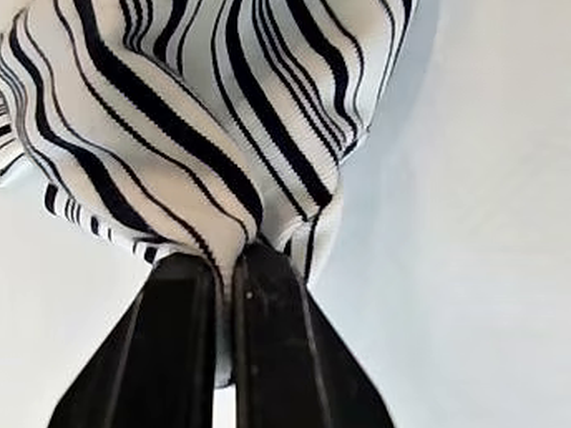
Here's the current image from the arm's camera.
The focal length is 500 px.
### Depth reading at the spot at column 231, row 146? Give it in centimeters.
Roughly 10.2 centimeters.

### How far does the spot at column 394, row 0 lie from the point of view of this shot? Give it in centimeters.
That's 11.0 centimeters.

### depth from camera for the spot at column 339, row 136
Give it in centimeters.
Roughly 11.2 centimeters.

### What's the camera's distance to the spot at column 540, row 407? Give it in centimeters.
The spot at column 540, row 407 sits about 11.1 centimeters away.

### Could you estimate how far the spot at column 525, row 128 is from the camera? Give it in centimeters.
Depth: 11.5 centimeters.

